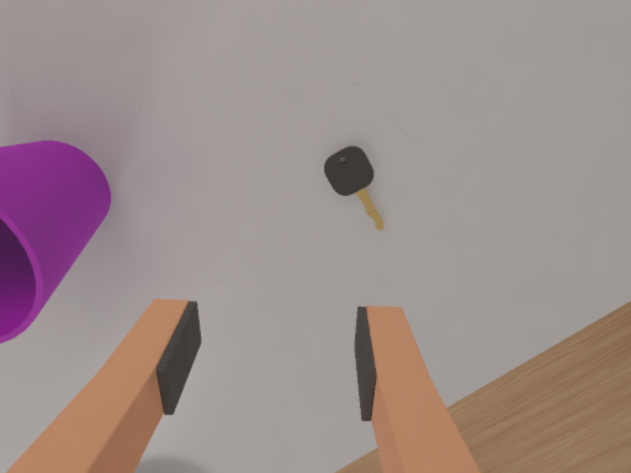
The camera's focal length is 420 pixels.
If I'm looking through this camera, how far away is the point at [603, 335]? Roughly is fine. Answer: 108 centimeters
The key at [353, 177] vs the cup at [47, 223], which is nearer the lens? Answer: The cup
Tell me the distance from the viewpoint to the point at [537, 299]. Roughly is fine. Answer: 29 centimeters
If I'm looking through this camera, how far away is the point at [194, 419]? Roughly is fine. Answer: 34 centimeters
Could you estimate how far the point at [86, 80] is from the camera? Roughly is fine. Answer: 23 centimeters
